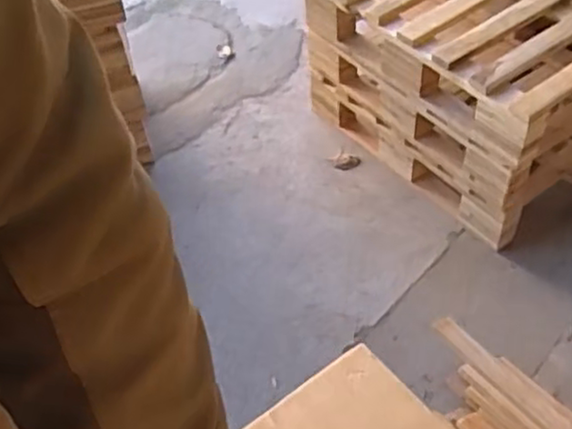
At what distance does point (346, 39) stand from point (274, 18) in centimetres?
61.8

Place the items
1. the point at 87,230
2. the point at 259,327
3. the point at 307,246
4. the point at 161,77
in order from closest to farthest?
the point at 87,230, the point at 259,327, the point at 307,246, the point at 161,77

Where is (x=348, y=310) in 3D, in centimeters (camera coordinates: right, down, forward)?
(13.1, 20.0, 142.9)

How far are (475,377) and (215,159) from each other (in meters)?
0.853

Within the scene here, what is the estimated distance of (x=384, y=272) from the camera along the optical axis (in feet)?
4.929

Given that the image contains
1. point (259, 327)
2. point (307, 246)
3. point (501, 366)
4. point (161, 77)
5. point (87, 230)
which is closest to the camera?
point (87, 230)

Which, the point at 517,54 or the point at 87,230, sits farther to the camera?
the point at 517,54

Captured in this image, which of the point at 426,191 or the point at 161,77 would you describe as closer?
the point at 426,191

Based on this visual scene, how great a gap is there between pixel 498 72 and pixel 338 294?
1.787 feet

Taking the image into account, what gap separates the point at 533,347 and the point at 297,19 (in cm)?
122.5

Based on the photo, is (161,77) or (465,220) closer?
(465,220)

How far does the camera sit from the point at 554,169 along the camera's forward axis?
1.496 m

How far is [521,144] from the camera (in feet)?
4.111

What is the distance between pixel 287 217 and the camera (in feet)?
5.266

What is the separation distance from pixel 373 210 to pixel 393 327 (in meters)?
0.335

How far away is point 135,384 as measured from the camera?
36.0 centimetres

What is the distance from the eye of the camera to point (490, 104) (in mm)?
1284

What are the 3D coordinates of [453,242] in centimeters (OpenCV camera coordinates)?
(37.2, 6.2, 153.1)

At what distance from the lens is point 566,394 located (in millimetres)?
1301

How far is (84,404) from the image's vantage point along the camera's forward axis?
0.354m

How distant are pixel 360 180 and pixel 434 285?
1.140 feet

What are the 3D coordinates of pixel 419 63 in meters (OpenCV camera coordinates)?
(0.270, -0.304, 1.402)

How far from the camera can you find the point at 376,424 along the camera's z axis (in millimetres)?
633
